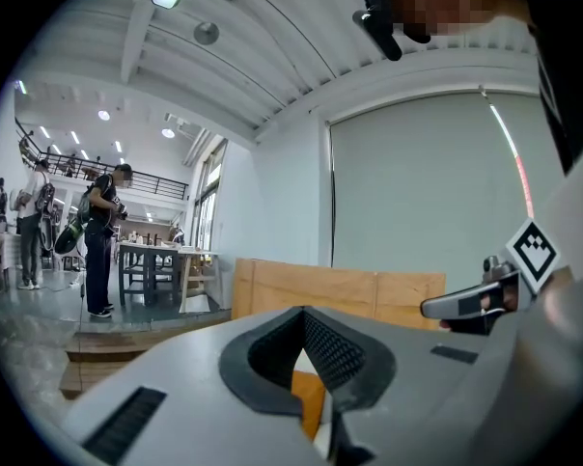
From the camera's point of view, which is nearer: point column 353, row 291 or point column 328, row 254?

Point column 353, row 291.

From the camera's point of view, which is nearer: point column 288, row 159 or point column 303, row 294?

Point column 303, row 294.

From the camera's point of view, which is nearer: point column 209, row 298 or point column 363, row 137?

Point column 363, row 137.

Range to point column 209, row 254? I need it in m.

I'd estimate 1.70 m.

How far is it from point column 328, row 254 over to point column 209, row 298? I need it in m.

About 2.03 m apart.

